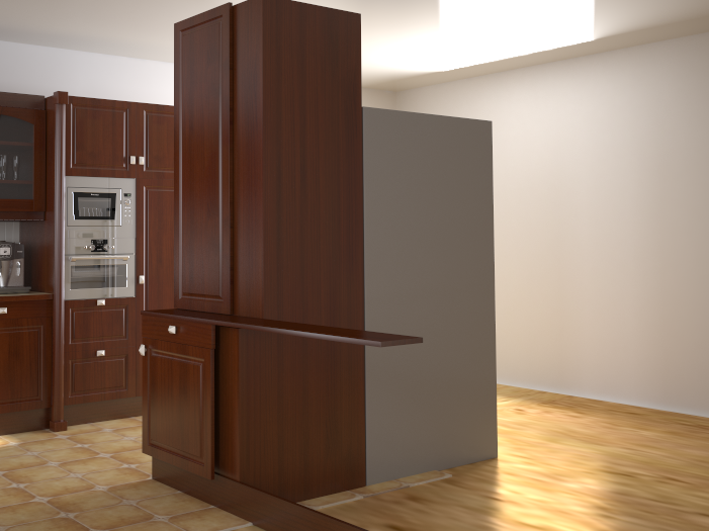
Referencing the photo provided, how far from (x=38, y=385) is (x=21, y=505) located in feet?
5.10

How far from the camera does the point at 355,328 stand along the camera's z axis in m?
4.14

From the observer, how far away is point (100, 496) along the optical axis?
4002 millimetres

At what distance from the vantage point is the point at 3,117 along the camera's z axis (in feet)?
17.1

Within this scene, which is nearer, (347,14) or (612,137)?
(347,14)

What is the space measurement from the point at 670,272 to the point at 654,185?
59cm

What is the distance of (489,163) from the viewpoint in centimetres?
473

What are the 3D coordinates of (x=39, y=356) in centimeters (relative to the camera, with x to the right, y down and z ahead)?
(-188, 54, 531)

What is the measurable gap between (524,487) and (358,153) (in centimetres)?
171

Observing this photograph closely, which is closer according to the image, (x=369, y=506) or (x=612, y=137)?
(x=369, y=506)

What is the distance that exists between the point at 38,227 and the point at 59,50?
1290 mm

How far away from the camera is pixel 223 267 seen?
4.00m

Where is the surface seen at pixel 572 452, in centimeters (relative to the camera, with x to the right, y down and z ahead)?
(115, 98, 492)

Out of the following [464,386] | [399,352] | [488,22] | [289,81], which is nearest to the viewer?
[289,81]

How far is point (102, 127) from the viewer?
18.1 ft

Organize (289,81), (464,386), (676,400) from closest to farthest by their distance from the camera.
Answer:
(289,81)
(464,386)
(676,400)

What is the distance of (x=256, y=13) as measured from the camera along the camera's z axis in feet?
12.4

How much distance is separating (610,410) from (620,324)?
0.63m

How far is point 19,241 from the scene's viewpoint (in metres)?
5.76

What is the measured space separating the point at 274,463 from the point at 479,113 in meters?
4.20

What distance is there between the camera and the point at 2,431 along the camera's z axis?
519 centimetres

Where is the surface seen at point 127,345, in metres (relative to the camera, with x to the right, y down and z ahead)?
(-1.44, 0.51, 5.68)

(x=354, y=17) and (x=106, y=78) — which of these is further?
(x=106, y=78)
